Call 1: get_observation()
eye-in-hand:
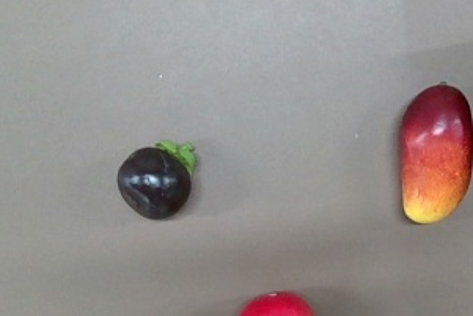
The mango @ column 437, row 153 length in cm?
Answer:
11.8 centimetres, roughly.
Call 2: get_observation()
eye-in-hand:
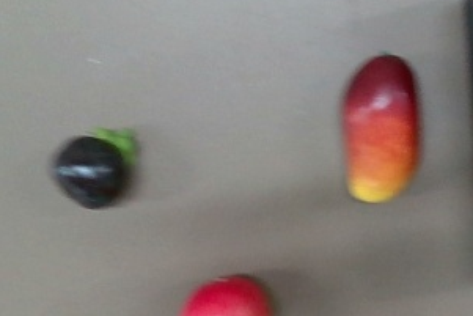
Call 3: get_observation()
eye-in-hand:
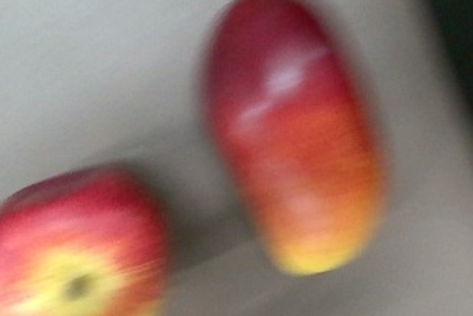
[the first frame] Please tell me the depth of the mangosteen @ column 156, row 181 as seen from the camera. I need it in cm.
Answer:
The camera is 49.7 centimetres from the mangosteen @ column 156, row 181.
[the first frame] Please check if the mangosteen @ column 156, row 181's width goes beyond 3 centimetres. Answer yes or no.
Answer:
yes
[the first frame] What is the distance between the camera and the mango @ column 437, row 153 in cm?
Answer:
Maybe 51.4 centimetres.
